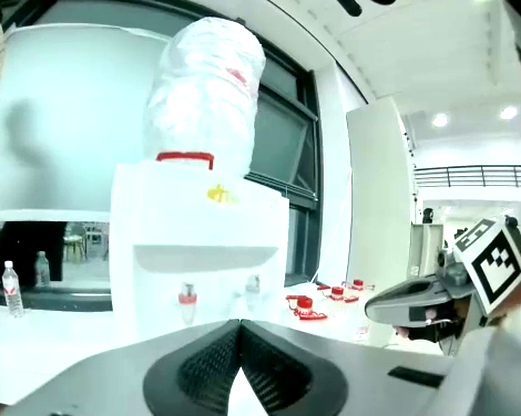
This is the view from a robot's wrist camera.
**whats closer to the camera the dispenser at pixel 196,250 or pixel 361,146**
the dispenser at pixel 196,250

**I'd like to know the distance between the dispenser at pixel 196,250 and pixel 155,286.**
0.081 m

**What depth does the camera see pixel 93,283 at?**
0.550 m

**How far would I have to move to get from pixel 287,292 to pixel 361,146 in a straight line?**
1.238 m

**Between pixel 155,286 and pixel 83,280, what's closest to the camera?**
pixel 155,286

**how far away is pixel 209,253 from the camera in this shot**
0.249 m

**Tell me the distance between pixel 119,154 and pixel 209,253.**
0.785 m

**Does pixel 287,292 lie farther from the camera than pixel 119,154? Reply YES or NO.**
YES

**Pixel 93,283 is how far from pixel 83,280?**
0.064 m

